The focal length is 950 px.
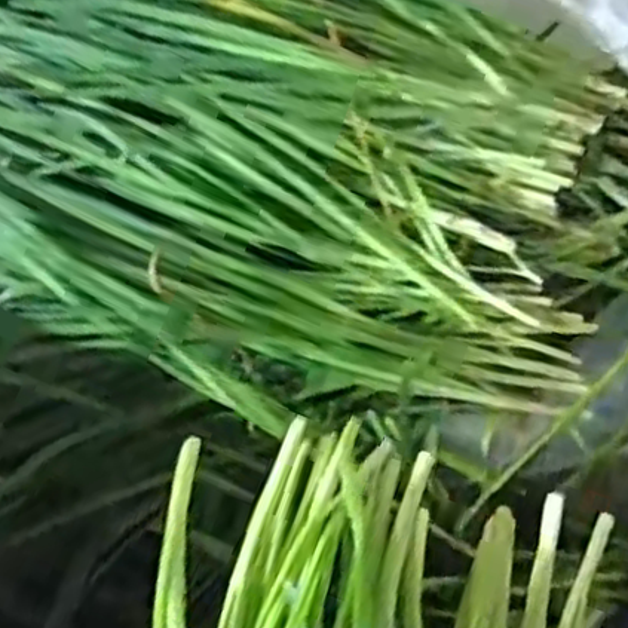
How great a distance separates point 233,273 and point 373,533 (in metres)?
0.239

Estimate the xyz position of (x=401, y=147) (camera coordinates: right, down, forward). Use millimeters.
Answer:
(54, -103, 589)

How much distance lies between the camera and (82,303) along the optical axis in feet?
1.809

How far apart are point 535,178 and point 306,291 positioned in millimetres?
168

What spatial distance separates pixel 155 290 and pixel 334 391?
122 mm

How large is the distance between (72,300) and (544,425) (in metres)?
0.293

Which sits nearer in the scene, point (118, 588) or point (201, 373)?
point (201, 373)

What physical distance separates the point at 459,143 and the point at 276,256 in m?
0.140

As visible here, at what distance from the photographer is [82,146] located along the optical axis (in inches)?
22.11

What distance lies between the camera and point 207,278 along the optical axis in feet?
1.814

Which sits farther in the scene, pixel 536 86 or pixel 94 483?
pixel 536 86

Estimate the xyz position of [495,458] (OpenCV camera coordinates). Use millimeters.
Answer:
(112, 89, 591)

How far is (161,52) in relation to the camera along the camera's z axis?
23.38 inches

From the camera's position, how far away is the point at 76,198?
556mm

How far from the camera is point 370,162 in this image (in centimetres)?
58.2

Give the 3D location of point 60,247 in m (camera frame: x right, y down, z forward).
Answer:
(-0.146, -0.039, 0.547)

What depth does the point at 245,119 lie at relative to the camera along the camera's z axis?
57.6cm

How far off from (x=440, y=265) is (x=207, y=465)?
0.180 meters

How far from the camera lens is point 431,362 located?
56.7 cm

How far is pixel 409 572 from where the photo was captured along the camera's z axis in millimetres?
369
